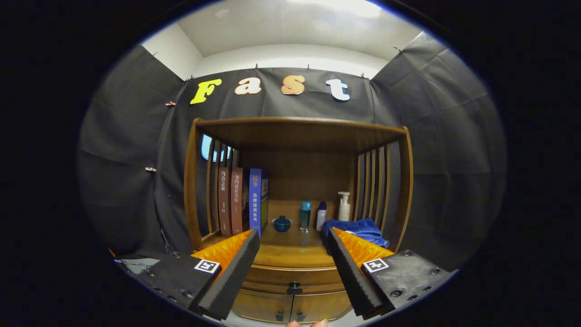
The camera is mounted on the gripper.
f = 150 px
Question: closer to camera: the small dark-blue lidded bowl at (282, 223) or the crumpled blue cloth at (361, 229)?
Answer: The crumpled blue cloth

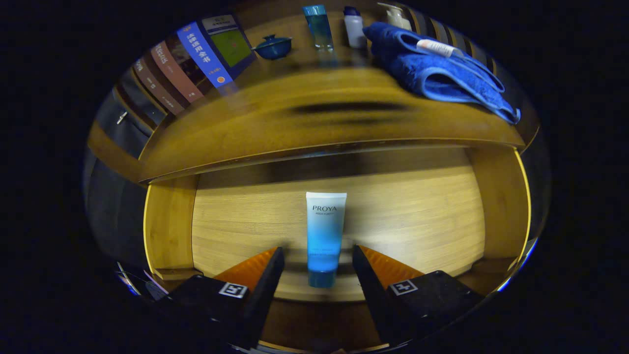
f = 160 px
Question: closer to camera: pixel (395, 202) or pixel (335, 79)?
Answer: Pixel (335, 79)

